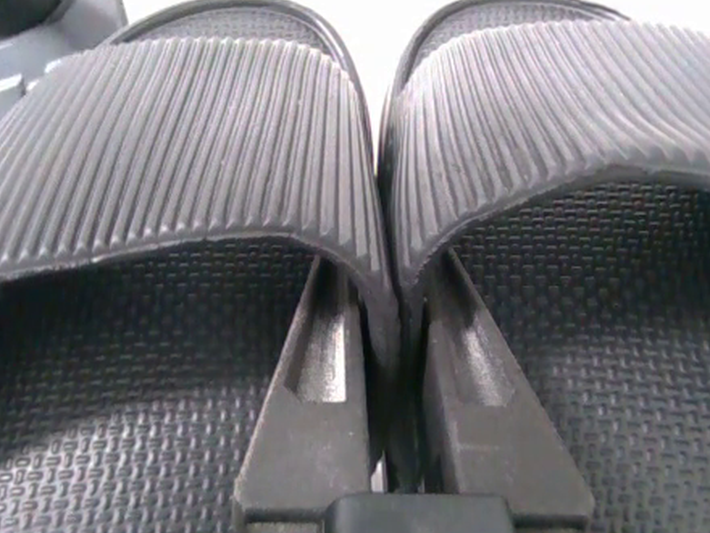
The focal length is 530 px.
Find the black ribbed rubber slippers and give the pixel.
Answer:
[187,157]

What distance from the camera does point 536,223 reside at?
0.401 ft

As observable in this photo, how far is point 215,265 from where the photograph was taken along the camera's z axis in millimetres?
118

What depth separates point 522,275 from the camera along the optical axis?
0.119 m

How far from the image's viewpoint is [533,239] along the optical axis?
12.2 centimetres

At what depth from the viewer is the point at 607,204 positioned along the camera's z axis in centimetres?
12.2

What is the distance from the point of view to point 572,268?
0.119m

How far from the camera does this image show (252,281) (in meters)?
0.117

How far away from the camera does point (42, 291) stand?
0.110 metres
